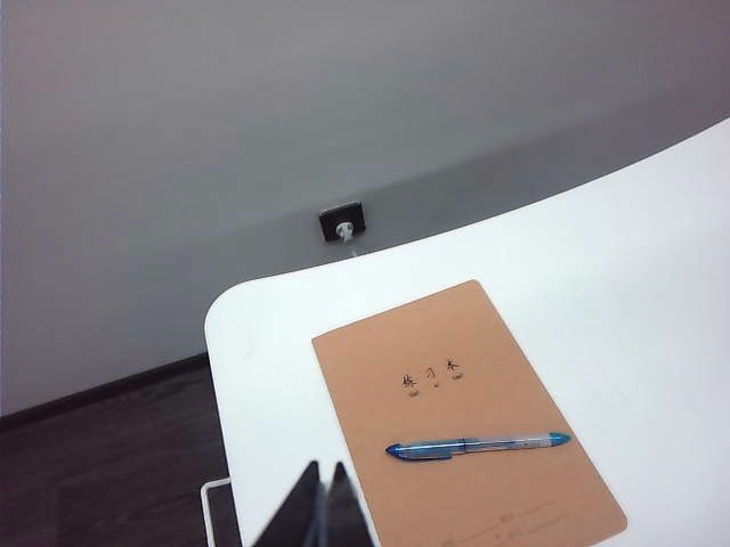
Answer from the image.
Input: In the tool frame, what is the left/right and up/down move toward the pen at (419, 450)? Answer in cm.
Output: 4 centimeters right and 26 centimeters down
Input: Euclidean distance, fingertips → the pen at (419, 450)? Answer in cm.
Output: 36 centimeters
